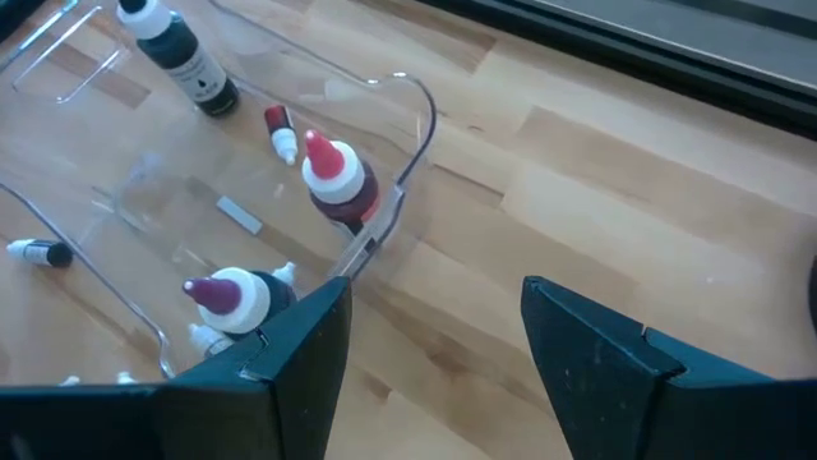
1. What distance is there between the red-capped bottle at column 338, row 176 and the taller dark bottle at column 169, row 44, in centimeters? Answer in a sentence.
In the real scene, the red-capped bottle at column 338, row 176 and the taller dark bottle at column 169, row 44 are separated by 18.6 cm, point to point.
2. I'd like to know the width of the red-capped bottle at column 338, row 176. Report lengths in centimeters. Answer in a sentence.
From the image, the width of the red-capped bottle at column 338, row 176 is estimated at 3.0 cm.
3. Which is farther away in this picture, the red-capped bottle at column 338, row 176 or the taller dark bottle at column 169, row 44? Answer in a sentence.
Out of the red-capped bottle at column 338, row 176 and the taller dark bottle at column 169, row 44, the one further from the camera is the taller dark bottle.
